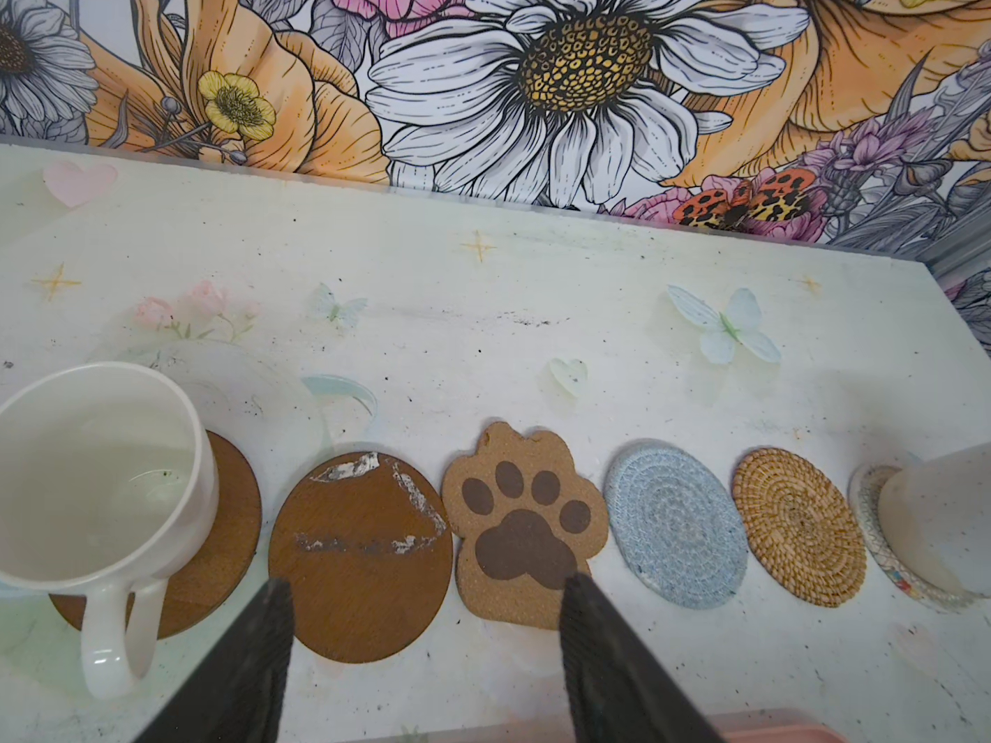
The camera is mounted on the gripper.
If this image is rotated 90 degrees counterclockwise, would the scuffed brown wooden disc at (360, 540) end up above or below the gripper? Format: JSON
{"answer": "below"}
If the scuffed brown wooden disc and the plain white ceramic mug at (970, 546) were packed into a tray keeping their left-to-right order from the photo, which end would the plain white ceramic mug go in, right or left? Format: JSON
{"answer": "right"}
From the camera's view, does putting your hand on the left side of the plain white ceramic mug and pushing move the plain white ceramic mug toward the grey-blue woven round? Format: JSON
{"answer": "no"}
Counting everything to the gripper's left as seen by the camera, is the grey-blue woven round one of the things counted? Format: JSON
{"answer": "no"}
